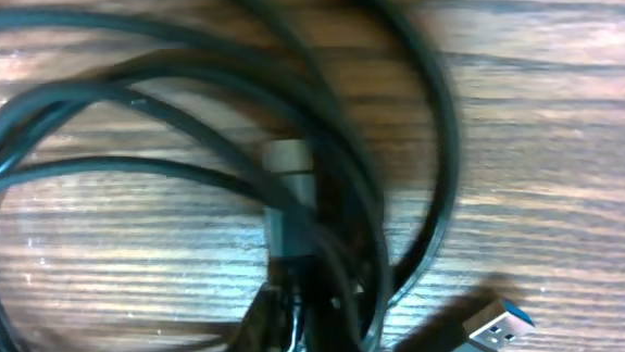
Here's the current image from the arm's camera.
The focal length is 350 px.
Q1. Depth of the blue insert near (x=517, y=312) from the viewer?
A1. 9.3cm

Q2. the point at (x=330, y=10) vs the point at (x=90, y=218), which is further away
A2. The point at (x=90, y=218)

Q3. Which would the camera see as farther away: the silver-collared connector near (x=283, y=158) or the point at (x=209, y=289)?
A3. The point at (x=209, y=289)

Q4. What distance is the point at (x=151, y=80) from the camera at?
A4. 7.5cm

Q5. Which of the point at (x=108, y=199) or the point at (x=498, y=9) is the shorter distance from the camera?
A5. The point at (x=498, y=9)

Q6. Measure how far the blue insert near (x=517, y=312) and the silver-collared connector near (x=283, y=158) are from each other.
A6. 7.4cm

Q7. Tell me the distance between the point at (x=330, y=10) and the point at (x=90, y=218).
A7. 8.1cm

